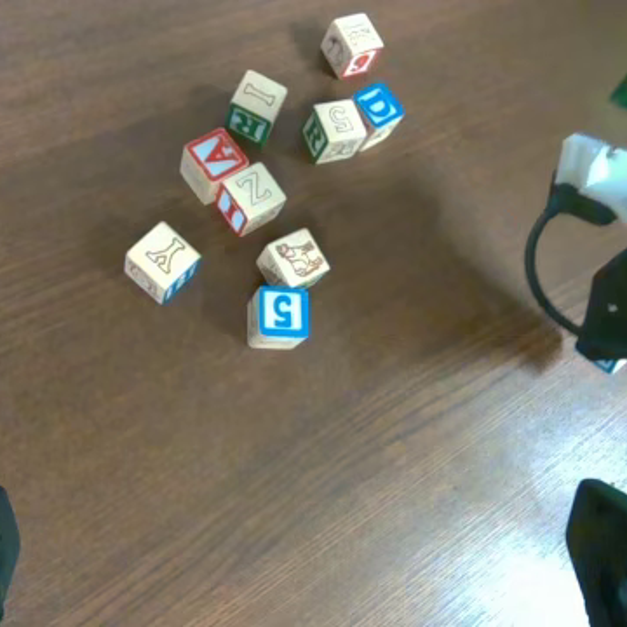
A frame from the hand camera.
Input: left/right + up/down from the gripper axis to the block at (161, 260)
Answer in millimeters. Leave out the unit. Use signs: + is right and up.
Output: -75, -40
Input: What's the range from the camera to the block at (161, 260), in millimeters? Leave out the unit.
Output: 318
